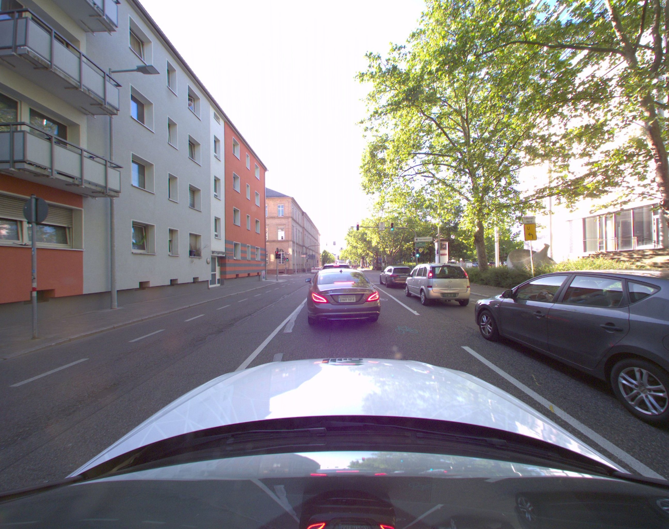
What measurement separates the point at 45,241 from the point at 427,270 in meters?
12.4

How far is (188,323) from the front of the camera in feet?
23.2

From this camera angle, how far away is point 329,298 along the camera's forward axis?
227 inches

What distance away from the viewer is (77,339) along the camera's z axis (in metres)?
5.87

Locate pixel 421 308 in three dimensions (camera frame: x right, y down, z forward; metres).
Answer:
(2.90, 1.57, 8.76)

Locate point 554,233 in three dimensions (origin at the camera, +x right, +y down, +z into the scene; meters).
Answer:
(18.33, -2.45, 21.31)

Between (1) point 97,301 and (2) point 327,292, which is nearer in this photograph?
(2) point 327,292

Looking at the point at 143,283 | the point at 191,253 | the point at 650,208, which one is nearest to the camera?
the point at 650,208

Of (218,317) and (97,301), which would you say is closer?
(218,317)

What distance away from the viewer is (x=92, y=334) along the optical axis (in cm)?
628

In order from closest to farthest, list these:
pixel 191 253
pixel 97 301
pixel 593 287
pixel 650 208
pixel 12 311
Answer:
1. pixel 593 287
2. pixel 12 311
3. pixel 650 208
4. pixel 97 301
5. pixel 191 253

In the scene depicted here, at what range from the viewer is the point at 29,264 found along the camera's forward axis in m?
6.81

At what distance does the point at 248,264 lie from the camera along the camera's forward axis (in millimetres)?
22719

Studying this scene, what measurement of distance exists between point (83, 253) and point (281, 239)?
36.9 metres

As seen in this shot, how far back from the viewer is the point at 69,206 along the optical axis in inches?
309

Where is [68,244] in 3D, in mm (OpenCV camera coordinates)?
(-8930, -613, 8240)

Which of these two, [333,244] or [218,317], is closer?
[218,317]

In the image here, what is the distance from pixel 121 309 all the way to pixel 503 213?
22.1m

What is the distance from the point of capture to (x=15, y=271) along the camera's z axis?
649cm

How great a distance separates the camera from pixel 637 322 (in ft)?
8.27

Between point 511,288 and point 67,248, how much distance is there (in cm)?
1243

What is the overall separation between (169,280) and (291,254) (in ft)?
106

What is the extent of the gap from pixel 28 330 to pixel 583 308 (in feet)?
37.2
